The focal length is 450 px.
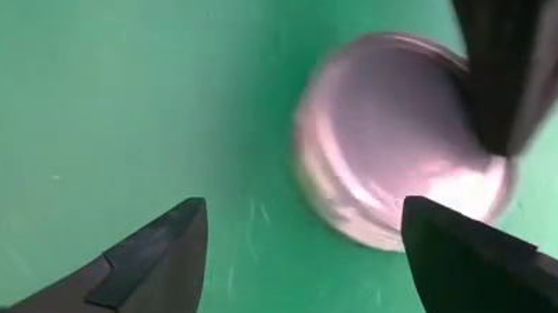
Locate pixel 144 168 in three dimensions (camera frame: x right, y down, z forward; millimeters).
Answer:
(-50, 4, 170)

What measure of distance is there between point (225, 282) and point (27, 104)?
3.92 inches

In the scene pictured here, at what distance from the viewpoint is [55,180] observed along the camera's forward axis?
0.523 feet

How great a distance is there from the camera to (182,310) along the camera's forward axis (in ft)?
0.28

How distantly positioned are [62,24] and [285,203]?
11.8cm

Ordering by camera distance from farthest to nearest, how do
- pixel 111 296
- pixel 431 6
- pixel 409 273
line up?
pixel 431 6, pixel 409 273, pixel 111 296

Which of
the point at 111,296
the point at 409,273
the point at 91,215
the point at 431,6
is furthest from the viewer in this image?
the point at 431,6

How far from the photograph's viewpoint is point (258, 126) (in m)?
0.19

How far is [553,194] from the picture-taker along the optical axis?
21.8cm

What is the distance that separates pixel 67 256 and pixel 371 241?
110 millimetres

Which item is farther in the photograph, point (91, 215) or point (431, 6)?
point (431, 6)

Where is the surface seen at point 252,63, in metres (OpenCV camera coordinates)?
(-0.012, -0.041, 0.200)

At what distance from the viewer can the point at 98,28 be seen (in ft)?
0.61

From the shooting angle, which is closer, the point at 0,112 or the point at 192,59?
the point at 0,112

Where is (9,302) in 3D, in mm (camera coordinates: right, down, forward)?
(-85, 46, 142)

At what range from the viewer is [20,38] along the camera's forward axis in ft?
0.57

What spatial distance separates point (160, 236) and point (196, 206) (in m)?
0.02

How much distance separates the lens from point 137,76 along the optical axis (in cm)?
18.3

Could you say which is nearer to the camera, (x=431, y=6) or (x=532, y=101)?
(x=532, y=101)

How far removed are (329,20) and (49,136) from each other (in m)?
0.14

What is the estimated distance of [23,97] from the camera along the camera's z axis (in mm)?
167

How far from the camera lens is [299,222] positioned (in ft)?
0.59

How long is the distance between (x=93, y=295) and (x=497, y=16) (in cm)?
16.3
